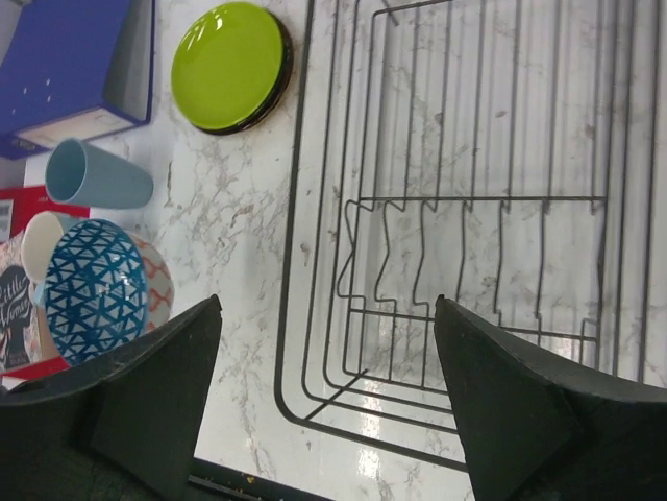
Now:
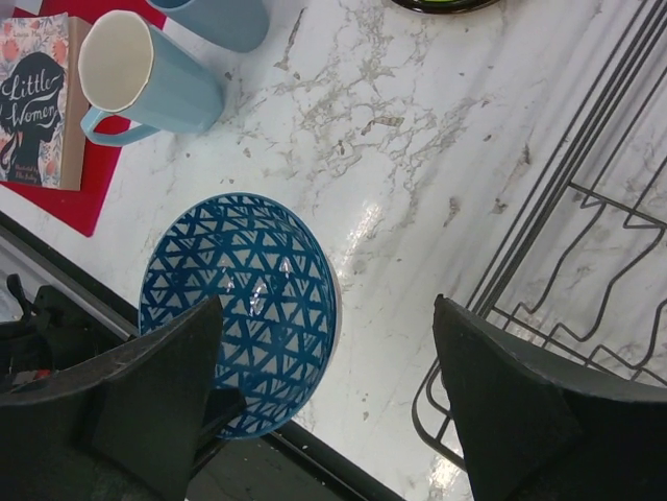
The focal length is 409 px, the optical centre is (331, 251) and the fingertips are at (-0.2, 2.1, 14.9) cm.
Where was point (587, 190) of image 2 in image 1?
[382, 198]
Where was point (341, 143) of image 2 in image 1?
[220, 239]
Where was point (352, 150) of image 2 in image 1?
[229, 241]
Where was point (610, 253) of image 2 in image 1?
[417, 234]
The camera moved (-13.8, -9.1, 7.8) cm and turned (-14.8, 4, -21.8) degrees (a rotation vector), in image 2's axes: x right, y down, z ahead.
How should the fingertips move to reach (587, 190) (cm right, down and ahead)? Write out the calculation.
In image 1: (382, 198)
Lens distortion: small
Corrected for the turn = (382, 198) rotated by (14.8, -4, 21.8) degrees = (394, 107)
Disparity in x = 394 − 587 = -193 px
Pixels from centre = 394 − 331 = 63 px
Depth = (focal length × move right − pixels from centre × move ahead) / disparity = (409 × (-13.8) − 63 × 7.8) / (-193) = (-5644.2 − 491.4) / (-193) = -6135.6 / (-193) = 31.8 cm
Right of the camera ≈ 20.1 cm
Down from the camera ≈ -4.8 cm
Offset = (right, down, depth) − fingertips = (20.1, -4.8, 31.8) − (-0.2, 2.1, 14.9) = (20.3, -6.9, 16.9) cm
Between the fingers? no
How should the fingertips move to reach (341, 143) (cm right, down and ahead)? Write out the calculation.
In image 1: (220, 239)
Lens distortion: small
Corrected for the turn = (220, 239) rotated by (14.8, -4, 21.8) degrees = (216, 81)
Disparity in x = 216 − 341 = -125 px
Pixels from centre = 216 − 331 = -115 px
Depth = (focal length × move right − pixels from centre × move ahead) / disparity = (409 × (-13.8) − (-115) × 7.8) / (-125) = (-5644.2 − (-897)) / (-125) = -4747.2 / (-125) = 38.0 cm
Right of the camera = (x − centre x) × depth / focal length = (341 − 331) × 38.0 / 409 = 0.9 cm
Down from the camera = (y − centre y) × depth / focal length = (143 − 251) × 38.0 / 409 = -10.0 cm
Offset = (right, down, depth) − fingertips = (0.9, -10.0, 38.0) − (-0.2, 2.1, 14.9) = (1.1, -12.1, 23.1) cm
Between the fingers? no
